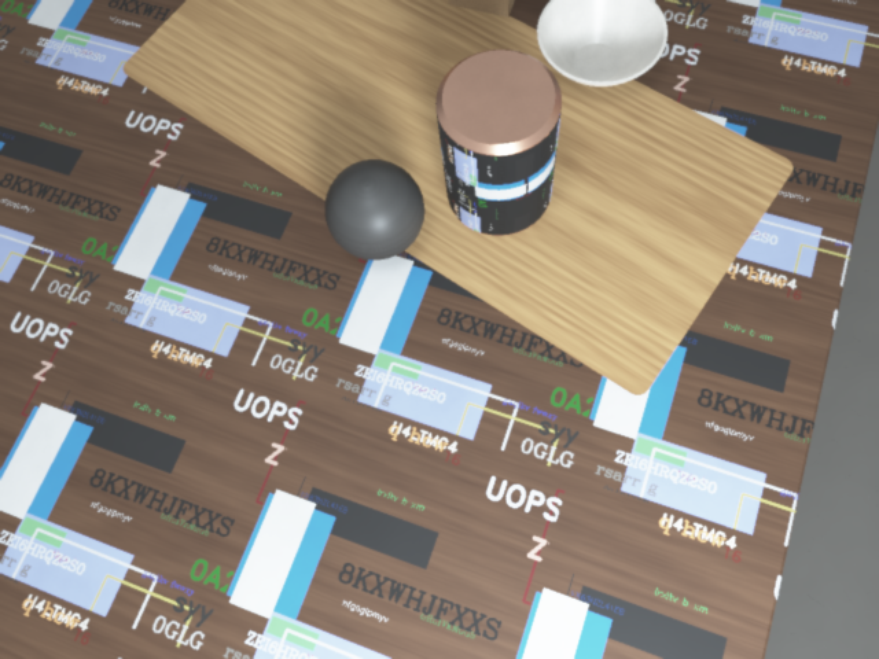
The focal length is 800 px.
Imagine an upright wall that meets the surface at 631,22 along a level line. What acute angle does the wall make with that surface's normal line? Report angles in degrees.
51°
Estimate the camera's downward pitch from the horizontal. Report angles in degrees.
69°
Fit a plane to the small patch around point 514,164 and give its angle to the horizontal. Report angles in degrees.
90°
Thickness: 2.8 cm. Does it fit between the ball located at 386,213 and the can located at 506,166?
no
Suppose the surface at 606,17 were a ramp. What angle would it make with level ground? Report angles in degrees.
50°
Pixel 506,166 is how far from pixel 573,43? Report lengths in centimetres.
18.6 cm
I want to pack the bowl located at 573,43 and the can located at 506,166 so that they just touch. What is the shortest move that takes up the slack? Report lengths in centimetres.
4.7 cm
